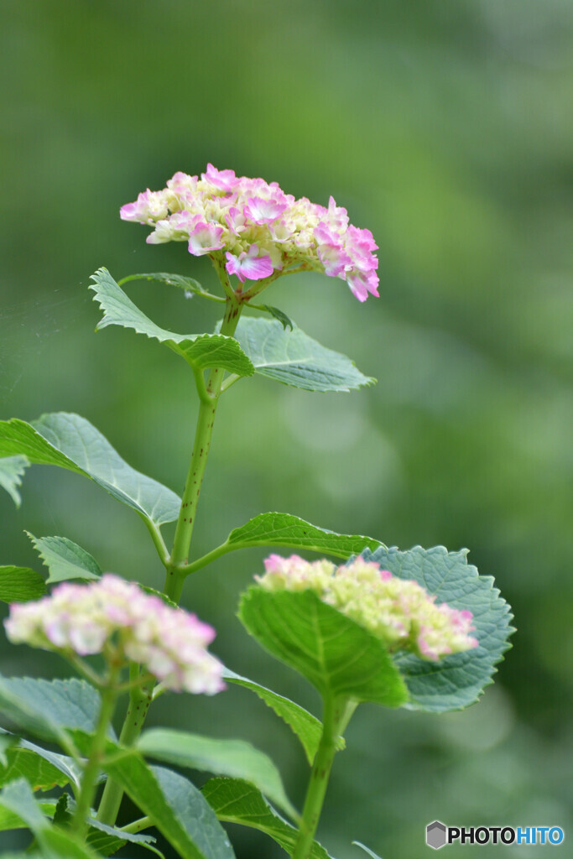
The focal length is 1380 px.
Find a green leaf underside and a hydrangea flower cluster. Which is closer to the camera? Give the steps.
Green leaf underside: pixel (323, 646), depth ≈ 50.9 cm
Hydrangea flower cluster: pixel (258, 228), depth ≈ 65.0 cm
Compare the depths: 50.9 < 65.0
Closer to the camera: green leaf underside
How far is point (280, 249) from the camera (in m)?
0.656
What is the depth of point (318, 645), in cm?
50.9
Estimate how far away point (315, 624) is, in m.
0.503
